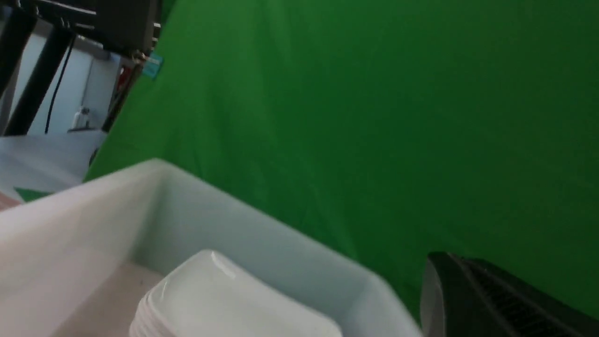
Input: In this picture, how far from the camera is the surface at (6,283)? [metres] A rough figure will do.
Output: Roughly 0.28 m
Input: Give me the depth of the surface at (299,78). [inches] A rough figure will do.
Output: Roughly 25 in
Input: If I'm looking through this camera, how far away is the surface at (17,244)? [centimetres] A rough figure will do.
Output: Roughly 27 cm
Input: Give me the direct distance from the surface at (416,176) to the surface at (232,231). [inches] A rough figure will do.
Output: Roughly 12 in
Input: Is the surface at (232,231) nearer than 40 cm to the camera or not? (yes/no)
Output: No
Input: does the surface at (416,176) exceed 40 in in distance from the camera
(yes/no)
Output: No
